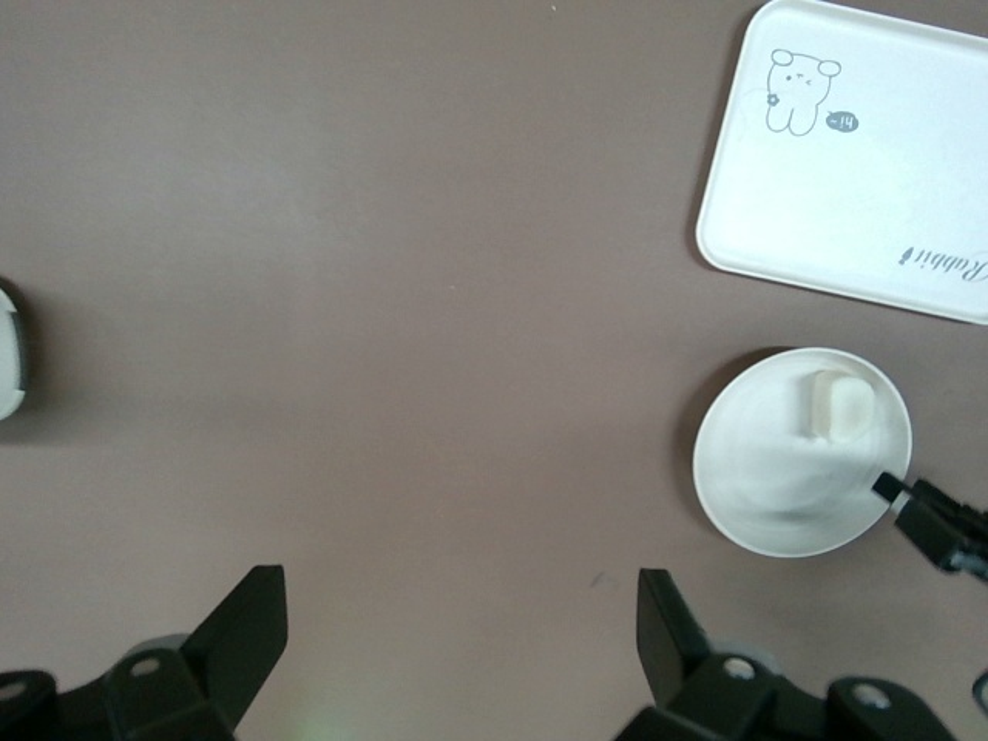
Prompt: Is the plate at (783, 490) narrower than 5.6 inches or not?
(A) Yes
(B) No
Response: (B)

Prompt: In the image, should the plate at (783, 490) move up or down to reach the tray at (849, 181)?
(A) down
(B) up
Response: (B)

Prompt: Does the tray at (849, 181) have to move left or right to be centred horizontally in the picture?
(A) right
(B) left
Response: (B)

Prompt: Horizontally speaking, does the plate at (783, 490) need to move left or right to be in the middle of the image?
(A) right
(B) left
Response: (B)

